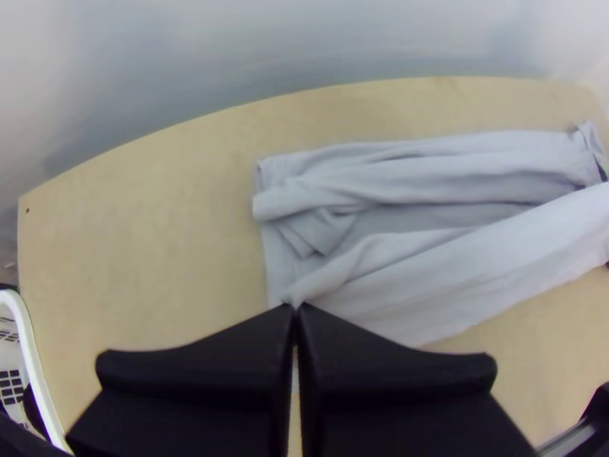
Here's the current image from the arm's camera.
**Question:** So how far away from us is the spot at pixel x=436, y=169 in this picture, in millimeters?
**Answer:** The camera is 245 mm from the spot at pixel x=436, y=169.

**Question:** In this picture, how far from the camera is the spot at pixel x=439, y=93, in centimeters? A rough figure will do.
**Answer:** Its depth is about 32 cm.

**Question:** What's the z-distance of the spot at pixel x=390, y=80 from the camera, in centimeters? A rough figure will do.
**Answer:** Roughly 32 cm.

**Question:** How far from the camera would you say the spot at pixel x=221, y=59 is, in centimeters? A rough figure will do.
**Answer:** I'd say 35 cm.

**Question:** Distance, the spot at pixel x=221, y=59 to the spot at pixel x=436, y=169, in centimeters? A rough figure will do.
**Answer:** Roughly 32 cm in a straight line.

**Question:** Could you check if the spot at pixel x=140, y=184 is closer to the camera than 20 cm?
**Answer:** No.

